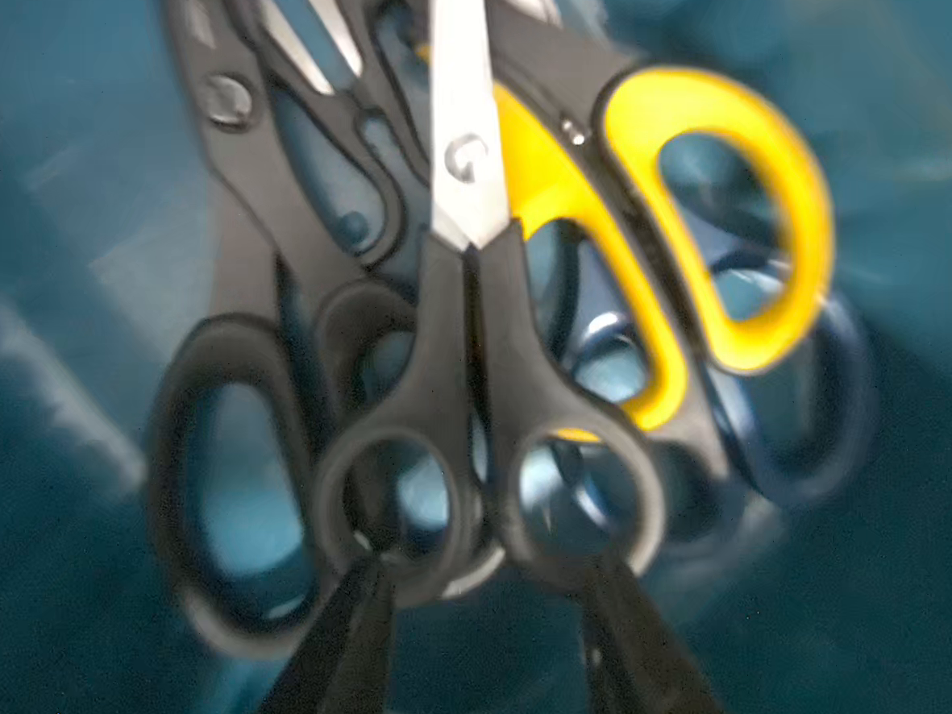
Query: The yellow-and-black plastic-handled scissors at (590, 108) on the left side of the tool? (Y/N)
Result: N
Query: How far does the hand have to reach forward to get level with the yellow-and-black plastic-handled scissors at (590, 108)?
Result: 3.1 centimetres
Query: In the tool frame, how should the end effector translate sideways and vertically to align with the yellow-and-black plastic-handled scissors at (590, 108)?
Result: 1.8 centimetres to the right and 7.1 centimetres up
